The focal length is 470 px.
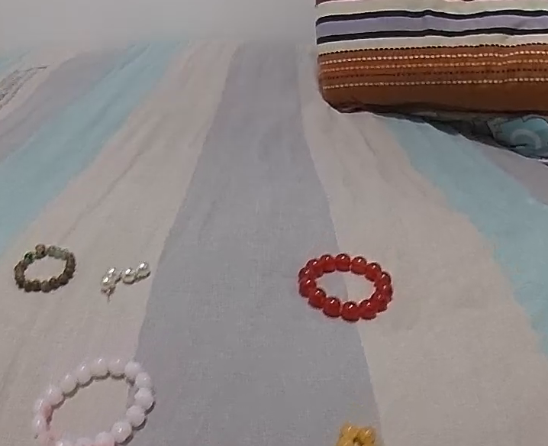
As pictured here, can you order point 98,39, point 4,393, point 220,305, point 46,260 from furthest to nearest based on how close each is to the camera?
point 98,39
point 46,260
point 220,305
point 4,393

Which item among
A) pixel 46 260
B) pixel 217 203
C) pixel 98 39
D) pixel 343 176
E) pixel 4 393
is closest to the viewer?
pixel 4 393

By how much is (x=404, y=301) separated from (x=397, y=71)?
56.7cm

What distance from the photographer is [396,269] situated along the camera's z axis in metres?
0.387

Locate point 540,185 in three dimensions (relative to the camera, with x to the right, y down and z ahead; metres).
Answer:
(0.395, -0.074, 0.626)

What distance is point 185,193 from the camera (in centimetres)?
50.1

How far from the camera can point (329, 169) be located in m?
0.588

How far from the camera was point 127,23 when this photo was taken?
46.40 inches

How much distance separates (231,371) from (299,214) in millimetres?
220

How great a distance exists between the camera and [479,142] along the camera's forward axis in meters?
0.792

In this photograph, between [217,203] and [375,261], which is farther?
[217,203]

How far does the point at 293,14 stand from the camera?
1.198 meters

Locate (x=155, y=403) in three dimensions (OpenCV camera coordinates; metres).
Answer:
(-0.070, 0.102, 0.252)

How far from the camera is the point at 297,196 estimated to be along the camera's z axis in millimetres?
508

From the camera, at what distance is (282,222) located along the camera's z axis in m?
0.450

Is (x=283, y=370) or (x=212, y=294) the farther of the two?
(x=212, y=294)

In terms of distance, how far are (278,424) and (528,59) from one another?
0.724m

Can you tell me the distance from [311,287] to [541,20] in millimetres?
685

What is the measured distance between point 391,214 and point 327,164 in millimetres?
151

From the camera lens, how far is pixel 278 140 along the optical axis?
0.687 meters

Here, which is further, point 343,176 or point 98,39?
point 98,39

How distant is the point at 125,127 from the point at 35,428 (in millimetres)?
578

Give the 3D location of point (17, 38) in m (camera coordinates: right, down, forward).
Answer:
(-0.726, -0.580, 1.159)
